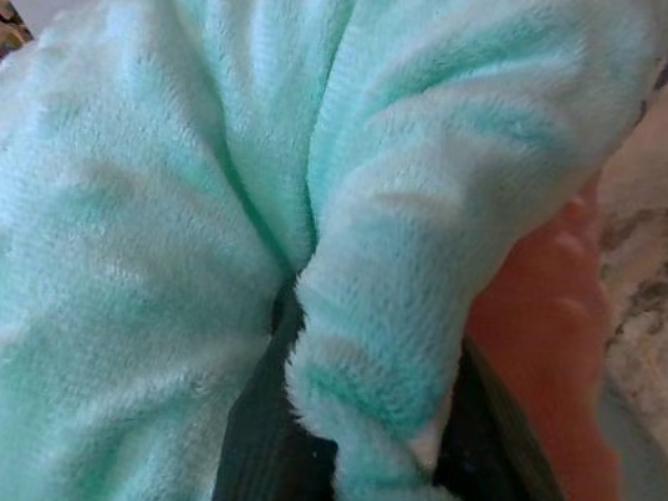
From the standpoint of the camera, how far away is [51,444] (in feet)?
0.24

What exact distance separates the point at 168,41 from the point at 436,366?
0.275 feet

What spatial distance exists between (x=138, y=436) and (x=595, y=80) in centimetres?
8.6

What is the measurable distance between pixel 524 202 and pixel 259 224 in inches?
1.93

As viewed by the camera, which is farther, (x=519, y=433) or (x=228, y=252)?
(x=228, y=252)

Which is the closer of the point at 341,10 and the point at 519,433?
the point at 519,433

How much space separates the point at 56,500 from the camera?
0.233ft

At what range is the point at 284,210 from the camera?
0.10m

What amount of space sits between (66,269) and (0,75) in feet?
0.25

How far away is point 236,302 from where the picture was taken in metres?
0.09

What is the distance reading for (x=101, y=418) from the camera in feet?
0.23

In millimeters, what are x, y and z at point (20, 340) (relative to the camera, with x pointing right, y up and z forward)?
(-48, -14, 76)

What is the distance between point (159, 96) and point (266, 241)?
35 millimetres

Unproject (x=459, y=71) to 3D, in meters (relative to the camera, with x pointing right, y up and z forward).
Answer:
(0.020, 0.028, 0.081)

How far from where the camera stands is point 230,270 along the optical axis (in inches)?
3.51

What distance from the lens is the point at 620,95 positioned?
0.08m

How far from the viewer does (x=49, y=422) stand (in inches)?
2.89

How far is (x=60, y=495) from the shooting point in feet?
0.23

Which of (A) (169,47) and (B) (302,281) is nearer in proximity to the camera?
(B) (302,281)

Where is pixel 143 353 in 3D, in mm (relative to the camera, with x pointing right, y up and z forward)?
(-28, -15, 75)
